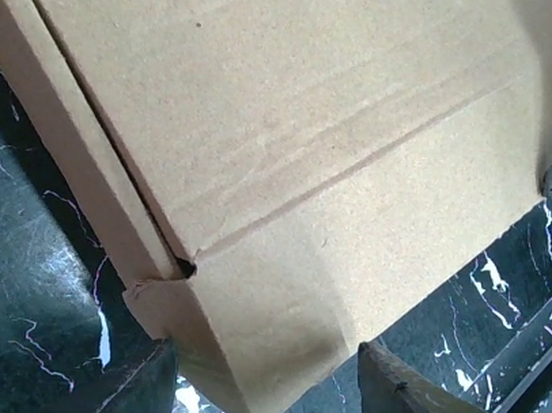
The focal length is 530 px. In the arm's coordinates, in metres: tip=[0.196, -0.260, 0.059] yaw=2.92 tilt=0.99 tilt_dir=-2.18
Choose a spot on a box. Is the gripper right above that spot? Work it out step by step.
Box: at (288, 137)
Going straight down, the gripper lands at: (264, 353)
Error right in the image: about -0.001 m
Error up in the image: about 0.058 m
Image right, in the arm's axes = (cos(yaw), sin(yaw)) = (cos(2.92), sin(2.92)) = (-0.976, 0.220)
Image up, in the arm's axes = (-sin(yaw), cos(yaw)) = (-0.220, -0.976)
Move = error right * image right + error up * image up = -0.001 * (-0.976, 0.220) + 0.058 * (-0.220, -0.976) = (-0.012, -0.057) m
Target = tip + move = (0.196, -0.260) + (-0.012, -0.057) = (0.184, -0.317) m
Distance to move = sqrt((-0.012)^2 + (-0.057)^2) = 0.058 m
Lined up (within 0.02 m)? 0.058 >= 0.02, so no
